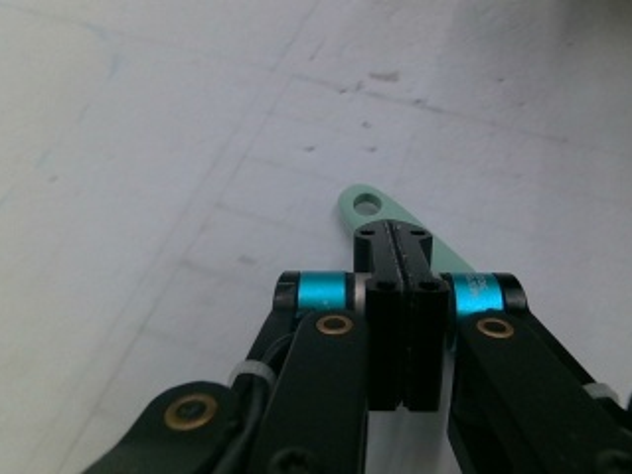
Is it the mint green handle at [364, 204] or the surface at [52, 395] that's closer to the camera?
The surface at [52, 395]
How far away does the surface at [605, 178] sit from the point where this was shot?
126 mm
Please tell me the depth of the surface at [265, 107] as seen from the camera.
148 mm
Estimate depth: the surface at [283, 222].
124 mm
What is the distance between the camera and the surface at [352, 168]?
133 mm
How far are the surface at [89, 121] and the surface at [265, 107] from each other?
58 mm
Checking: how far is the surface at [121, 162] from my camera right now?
138 mm
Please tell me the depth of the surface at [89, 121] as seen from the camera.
148 mm
